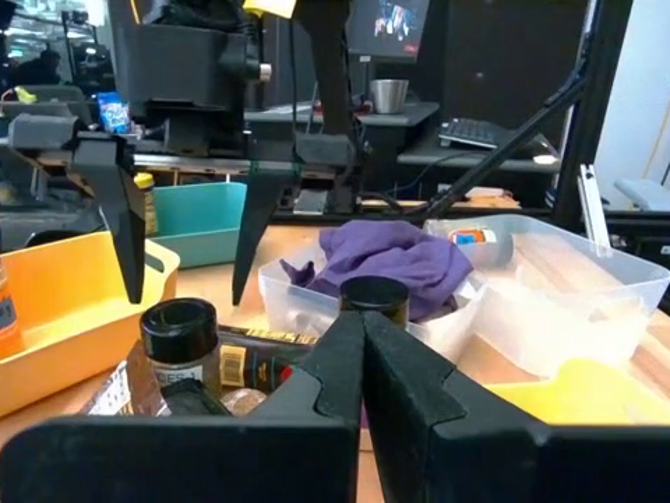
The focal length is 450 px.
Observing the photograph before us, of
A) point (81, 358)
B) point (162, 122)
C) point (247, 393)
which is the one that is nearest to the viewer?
point (162, 122)

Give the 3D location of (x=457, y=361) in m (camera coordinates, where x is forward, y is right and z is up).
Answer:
(0.412, 0.109, -0.099)

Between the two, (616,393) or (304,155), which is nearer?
(304,155)

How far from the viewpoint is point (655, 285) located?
1.301 feet

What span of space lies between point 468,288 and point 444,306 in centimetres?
2.8

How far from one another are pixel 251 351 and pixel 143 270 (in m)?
0.095

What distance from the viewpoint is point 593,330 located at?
385mm

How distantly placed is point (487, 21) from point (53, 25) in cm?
281.3

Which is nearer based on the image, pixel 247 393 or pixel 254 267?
pixel 247 393

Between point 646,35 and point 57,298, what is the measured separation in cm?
310.1

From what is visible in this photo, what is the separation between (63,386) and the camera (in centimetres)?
34.4

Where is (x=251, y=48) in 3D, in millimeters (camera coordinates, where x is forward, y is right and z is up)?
(212, -39, 96)

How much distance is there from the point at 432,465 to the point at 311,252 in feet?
1.426

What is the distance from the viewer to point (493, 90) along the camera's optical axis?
2.617 meters

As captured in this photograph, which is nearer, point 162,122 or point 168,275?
point 162,122

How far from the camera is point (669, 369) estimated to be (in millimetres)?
408

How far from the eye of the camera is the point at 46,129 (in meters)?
0.229

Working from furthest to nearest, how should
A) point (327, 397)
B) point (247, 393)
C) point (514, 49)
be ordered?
1. point (514, 49)
2. point (247, 393)
3. point (327, 397)

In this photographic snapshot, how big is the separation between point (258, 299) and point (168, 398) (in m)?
0.281

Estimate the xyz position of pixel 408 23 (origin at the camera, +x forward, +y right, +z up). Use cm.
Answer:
(125.8, 19.9, 62.8)

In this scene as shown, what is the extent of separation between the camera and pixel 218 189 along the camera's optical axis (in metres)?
0.686

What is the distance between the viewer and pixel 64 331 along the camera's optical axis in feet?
1.405

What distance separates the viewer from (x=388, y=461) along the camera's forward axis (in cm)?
7.9
